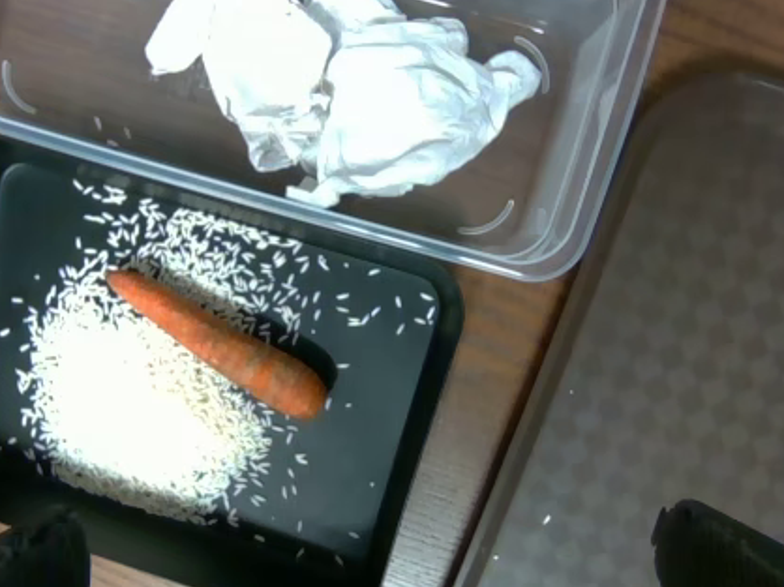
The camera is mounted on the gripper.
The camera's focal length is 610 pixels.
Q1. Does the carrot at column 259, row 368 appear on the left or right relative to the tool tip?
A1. left

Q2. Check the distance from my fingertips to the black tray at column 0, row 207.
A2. 0.326 m

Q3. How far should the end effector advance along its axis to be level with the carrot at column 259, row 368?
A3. 0.189 m

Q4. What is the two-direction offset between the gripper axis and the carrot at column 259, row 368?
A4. 0.052 m to the left, 0.081 m down

